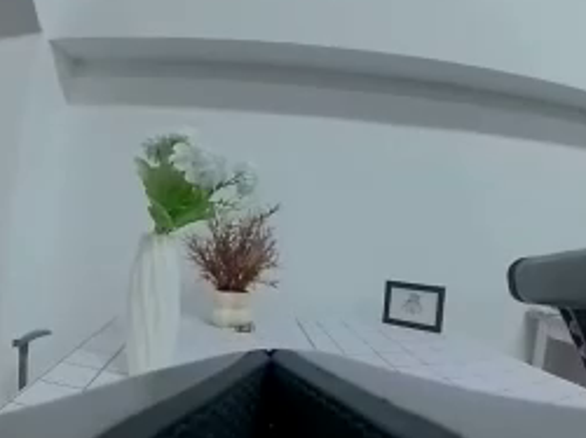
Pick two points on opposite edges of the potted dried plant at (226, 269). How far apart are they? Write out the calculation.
Physical size ≈ 17.8 cm
Edges: (198, 269), (275, 269)
Size in pixels = 275 - 198 = 77 px
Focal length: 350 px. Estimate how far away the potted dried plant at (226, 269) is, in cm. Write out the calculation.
Depth = focal length × physical size / size in pixels = 350 × 17.8 / 77 = 80.9 cm
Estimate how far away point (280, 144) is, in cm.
104.6
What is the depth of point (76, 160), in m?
1.019
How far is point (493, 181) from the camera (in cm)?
105.7
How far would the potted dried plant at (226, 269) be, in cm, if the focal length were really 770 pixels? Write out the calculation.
Depth = focal length × physical size / size in pixels = 770 × 17.8 / 77 = 178.0 cm
